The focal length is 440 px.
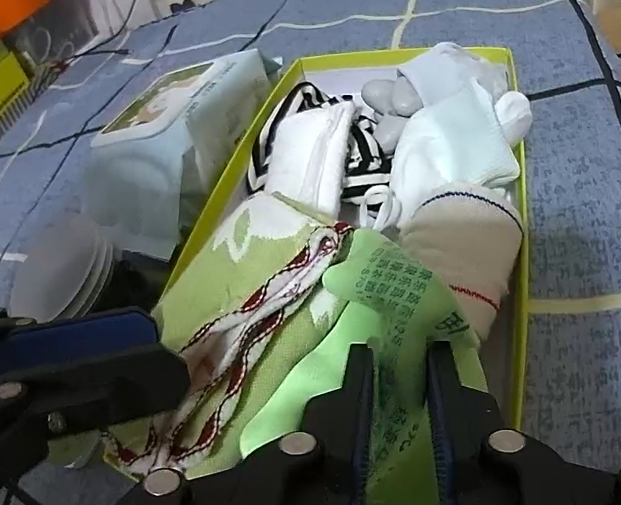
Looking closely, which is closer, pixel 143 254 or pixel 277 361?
pixel 277 361

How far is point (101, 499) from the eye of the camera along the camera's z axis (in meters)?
0.179

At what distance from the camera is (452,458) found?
74 millimetres

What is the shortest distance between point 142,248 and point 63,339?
0.325ft

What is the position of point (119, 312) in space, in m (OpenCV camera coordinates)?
(-0.066, 0.020, 0.141)

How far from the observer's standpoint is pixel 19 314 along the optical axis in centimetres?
19.4

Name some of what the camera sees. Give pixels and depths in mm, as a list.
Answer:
- green box [515, 303]: 149 mm
- green bag [390, 322]: 120 mm

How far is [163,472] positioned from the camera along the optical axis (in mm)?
73

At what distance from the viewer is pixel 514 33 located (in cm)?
30.3

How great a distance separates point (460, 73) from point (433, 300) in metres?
0.162

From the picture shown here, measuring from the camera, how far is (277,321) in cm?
13.8

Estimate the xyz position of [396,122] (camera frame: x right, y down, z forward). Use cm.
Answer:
(4.4, -6.8, 22.4)

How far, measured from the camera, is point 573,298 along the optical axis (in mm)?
165

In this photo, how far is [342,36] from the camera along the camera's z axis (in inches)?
15.02

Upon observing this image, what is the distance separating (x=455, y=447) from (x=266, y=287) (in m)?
0.080

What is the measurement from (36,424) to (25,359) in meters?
0.048

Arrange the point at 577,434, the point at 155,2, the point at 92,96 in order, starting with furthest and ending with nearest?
the point at 155,2 > the point at 92,96 > the point at 577,434

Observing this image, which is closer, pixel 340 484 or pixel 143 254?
pixel 340 484
